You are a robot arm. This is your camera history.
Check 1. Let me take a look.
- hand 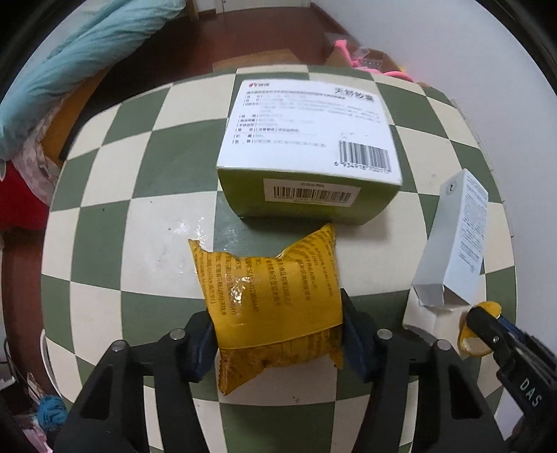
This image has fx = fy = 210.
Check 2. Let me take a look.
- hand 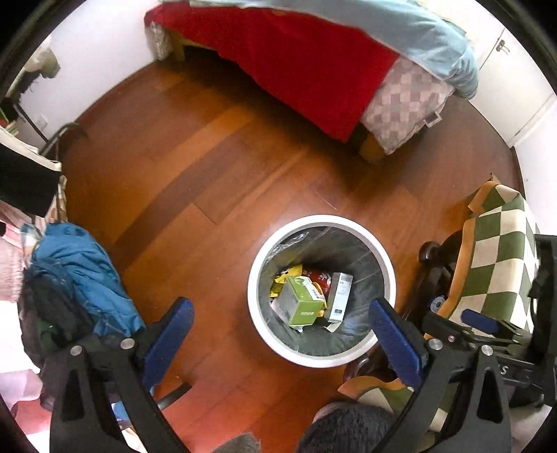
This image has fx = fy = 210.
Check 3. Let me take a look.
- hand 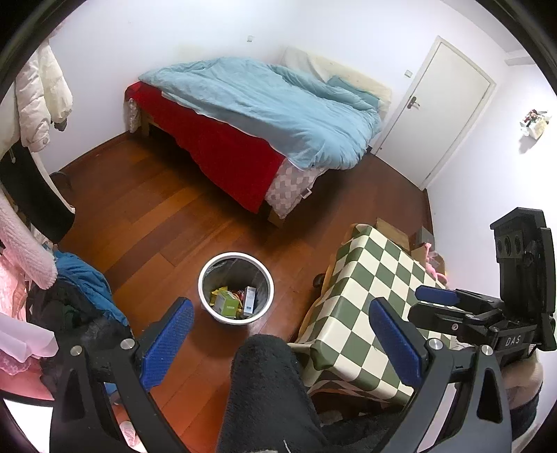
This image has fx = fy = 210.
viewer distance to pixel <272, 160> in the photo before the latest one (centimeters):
71.2
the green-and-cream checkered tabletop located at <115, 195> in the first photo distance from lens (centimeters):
14.8
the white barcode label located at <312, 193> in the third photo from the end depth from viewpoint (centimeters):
9.9
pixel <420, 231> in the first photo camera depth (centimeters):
14.1
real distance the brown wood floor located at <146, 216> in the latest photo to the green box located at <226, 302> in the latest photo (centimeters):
69.9
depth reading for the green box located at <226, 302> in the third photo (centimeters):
71.1
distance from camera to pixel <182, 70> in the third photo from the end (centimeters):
81.3
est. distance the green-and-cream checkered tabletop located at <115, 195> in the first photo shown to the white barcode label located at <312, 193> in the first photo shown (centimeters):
17.2
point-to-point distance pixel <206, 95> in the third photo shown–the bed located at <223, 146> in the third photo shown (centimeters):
32.2
